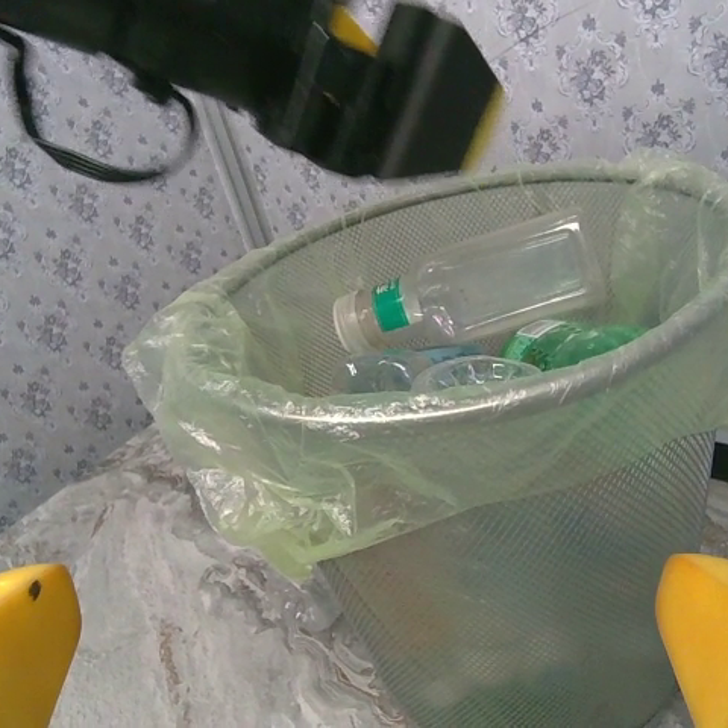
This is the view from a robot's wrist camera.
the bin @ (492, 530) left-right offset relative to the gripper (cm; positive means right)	5
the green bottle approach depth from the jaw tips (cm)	20
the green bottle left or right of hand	right
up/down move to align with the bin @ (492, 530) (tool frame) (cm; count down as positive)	8
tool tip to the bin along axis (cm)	10
